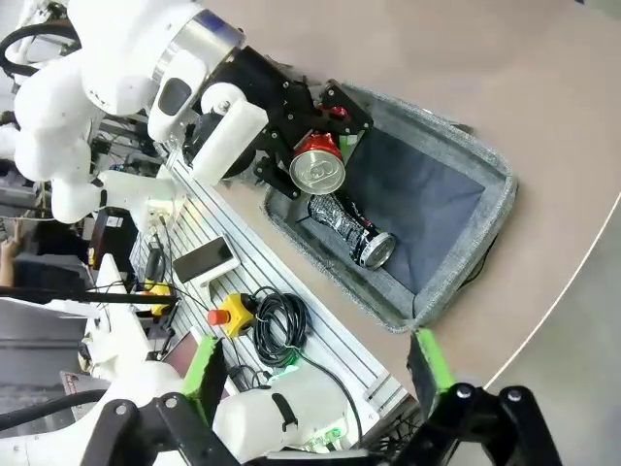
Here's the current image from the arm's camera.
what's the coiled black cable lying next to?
It's next to the yellow box with the red button.
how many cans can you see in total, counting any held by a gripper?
There are two cans.
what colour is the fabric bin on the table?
grey
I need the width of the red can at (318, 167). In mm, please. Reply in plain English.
That'd be about 50mm.
